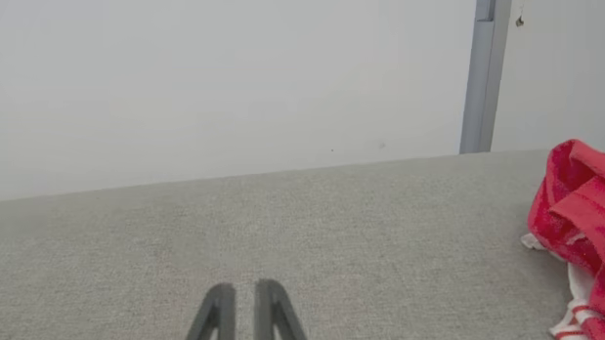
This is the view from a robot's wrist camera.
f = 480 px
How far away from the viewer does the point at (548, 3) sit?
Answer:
629mm
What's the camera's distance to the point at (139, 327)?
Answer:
257mm
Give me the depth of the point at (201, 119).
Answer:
628mm
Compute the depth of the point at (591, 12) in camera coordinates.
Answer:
640mm
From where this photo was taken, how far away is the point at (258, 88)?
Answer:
620mm
